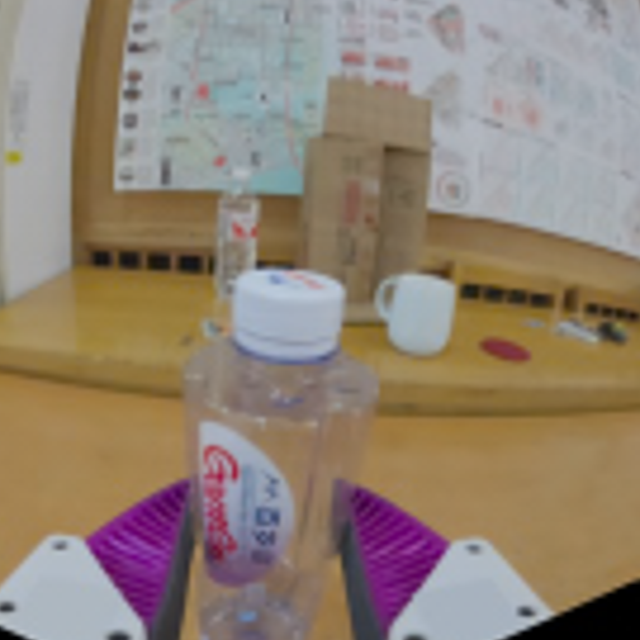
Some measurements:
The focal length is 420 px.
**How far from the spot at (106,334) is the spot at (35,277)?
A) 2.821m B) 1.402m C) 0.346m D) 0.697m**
C) 0.346m

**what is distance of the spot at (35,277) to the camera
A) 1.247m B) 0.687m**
B) 0.687m

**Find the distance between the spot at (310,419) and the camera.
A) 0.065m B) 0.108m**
B) 0.108m

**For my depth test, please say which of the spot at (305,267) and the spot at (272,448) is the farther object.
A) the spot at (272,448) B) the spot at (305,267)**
B) the spot at (305,267)

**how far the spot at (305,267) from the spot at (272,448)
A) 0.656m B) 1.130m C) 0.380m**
A) 0.656m

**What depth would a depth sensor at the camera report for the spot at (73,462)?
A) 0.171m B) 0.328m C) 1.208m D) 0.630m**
B) 0.328m

